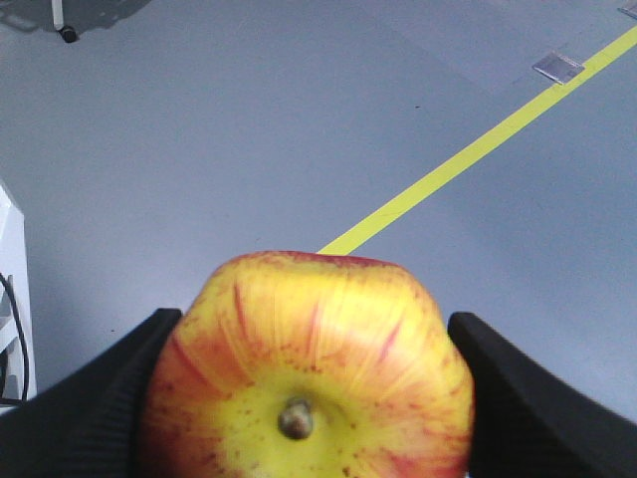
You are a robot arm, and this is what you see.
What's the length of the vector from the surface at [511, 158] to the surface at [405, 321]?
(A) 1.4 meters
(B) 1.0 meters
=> A
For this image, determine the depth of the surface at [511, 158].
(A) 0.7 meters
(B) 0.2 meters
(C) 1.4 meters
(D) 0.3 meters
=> C
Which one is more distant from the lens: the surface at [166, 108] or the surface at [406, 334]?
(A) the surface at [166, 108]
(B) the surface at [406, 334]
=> A
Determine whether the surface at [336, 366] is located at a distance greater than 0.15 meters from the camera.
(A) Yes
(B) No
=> B
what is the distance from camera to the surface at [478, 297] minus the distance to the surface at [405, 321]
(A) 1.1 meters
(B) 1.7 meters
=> A
